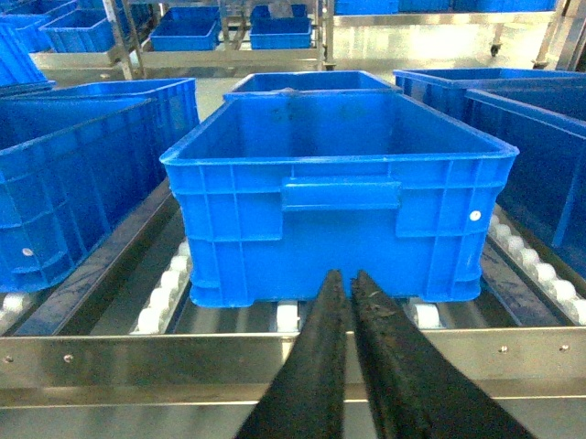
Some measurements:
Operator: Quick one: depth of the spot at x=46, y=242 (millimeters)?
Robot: 415mm
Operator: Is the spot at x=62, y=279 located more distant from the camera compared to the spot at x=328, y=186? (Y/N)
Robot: Y
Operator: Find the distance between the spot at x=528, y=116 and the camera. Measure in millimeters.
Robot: 517mm
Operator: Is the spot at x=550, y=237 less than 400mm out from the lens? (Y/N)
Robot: N
